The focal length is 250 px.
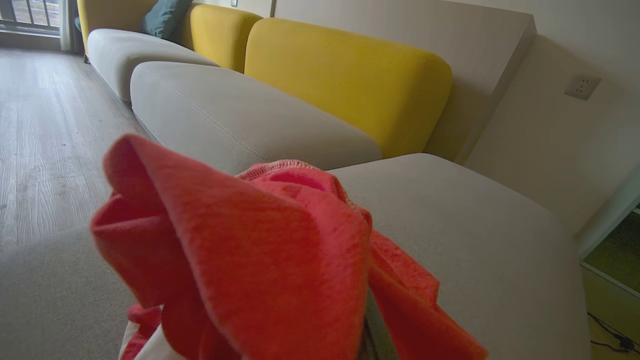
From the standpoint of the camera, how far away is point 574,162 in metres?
0.959

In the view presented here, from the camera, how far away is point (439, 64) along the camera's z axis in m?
0.794

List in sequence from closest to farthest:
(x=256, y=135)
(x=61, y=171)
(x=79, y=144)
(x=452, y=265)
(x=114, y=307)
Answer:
(x=114, y=307) → (x=452, y=265) → (x=256, y=135) → (x=61, y=171) → (x=79, y=144)

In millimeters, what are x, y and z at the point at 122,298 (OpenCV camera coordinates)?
(-162, 98, 197)

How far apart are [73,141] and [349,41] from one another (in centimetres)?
123.8

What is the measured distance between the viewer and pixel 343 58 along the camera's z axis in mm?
970

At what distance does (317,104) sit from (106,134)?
3.295ft

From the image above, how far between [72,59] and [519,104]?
3283mm

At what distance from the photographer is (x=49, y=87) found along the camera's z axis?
145.1 centimetres

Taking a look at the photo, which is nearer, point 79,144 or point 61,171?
point 61,171

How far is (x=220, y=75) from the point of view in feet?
3.500

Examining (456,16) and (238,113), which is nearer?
(238,113)

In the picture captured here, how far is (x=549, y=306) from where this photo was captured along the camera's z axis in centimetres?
28.8

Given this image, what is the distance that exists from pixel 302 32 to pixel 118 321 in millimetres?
1205

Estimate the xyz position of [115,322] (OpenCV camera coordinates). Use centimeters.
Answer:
(-15.4, 10.9, 18.0)

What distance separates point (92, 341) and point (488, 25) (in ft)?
4.017

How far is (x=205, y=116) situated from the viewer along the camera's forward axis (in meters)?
0.703

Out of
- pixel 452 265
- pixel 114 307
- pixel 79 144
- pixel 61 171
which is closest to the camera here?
pixel 114 307

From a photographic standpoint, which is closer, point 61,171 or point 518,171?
point 61,171

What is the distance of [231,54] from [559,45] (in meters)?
1.589

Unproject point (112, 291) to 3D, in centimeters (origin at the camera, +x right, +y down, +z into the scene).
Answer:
(-17.4, 9.5, 20.1)

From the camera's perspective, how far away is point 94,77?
5.878 ft

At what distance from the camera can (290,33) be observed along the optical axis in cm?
115.8
